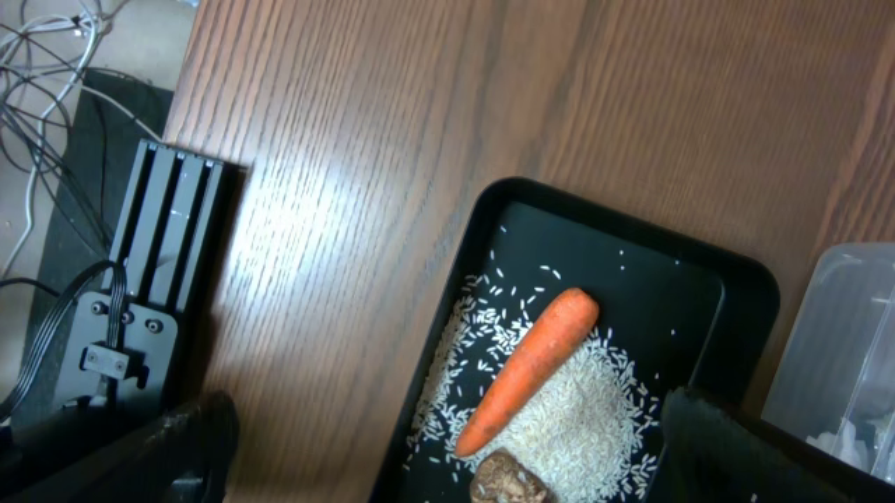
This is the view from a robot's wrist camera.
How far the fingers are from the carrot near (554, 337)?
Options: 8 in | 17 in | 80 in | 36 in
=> 8 in
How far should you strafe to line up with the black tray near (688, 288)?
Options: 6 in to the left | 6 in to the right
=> 6 in to the right
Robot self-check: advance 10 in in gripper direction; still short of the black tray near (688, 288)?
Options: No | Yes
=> No
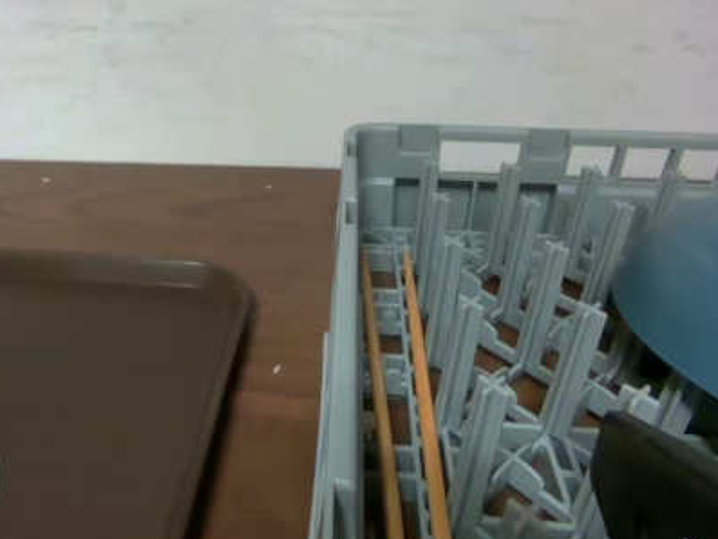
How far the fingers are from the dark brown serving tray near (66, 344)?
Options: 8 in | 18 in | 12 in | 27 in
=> 12 in
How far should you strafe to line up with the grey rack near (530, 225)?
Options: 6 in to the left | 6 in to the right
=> 6 in to the right
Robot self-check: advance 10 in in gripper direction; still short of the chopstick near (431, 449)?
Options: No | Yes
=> No
